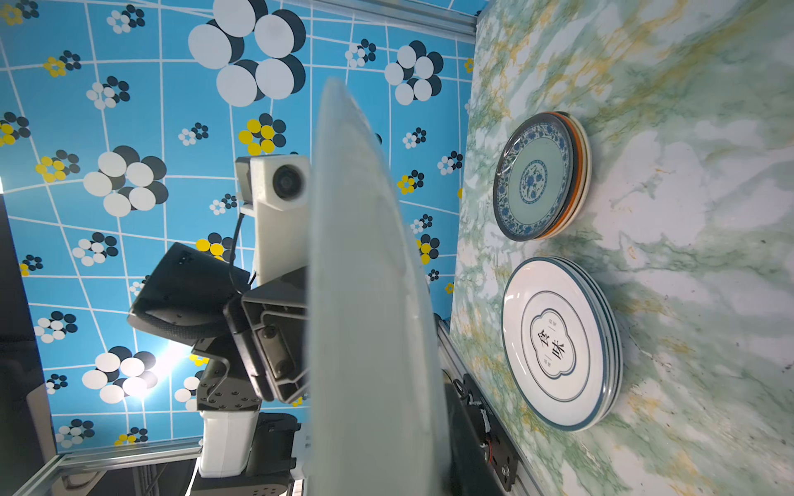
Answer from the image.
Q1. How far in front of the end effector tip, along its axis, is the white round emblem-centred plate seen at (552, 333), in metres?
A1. 0.203

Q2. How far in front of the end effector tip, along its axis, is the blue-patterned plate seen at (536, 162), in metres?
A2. 0.289

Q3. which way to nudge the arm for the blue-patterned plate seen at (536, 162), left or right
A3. right

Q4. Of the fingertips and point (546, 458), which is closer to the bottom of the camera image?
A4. point (546, 458)

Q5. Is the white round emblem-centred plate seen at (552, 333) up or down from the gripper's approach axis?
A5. down

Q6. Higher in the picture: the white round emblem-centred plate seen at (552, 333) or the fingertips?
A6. the white round emblem-centred plate seen at (552, 333)

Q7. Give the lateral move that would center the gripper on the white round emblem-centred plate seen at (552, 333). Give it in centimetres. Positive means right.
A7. +17.2

